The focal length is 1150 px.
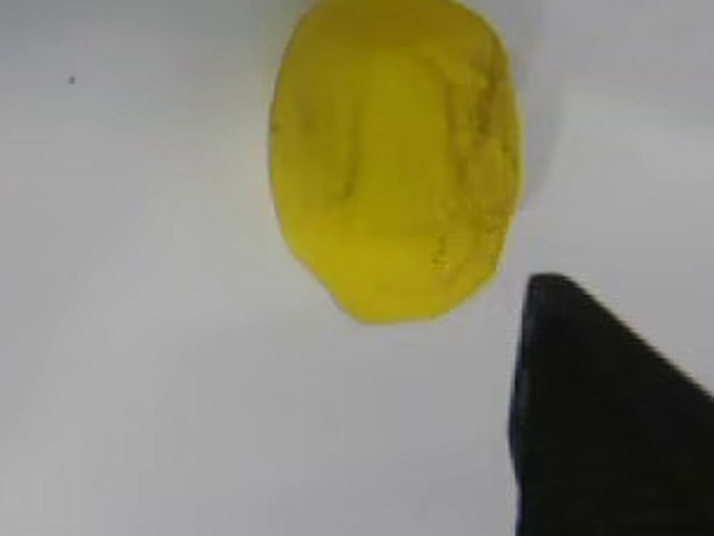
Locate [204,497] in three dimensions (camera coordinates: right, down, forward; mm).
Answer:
(-35, 52, 271)

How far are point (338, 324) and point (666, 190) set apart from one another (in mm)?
85

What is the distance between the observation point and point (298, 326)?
26.5 cm

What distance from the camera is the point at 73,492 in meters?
0.26

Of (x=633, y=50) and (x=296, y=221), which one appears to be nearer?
(x=296, y=221)

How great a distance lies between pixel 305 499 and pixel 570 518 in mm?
177

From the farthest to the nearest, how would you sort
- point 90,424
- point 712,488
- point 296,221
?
point 90,424, point 296,221, point 712,488

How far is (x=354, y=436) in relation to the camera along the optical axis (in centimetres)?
27.7

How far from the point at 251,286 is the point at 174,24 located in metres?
0.06

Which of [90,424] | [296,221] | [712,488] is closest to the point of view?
[712,488]

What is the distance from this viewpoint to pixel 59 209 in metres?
0.24

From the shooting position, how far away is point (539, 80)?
0.27m

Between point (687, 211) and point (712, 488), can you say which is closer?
point (712, 488)

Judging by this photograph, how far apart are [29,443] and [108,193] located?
0.06m

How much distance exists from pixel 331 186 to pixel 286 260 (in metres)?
0.06

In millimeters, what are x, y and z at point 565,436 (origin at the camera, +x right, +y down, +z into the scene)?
(18, 15, 107)

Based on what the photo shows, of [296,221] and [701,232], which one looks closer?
[296,221]

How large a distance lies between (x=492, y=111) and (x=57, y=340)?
11.0cm

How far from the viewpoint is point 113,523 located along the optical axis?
26.6 centimetres

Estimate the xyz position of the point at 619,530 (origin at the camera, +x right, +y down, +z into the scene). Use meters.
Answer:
(0.020, 0.020, 0.097)

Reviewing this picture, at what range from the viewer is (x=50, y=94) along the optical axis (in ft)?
0.77

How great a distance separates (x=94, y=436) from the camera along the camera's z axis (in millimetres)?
259

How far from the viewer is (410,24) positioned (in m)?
0.20
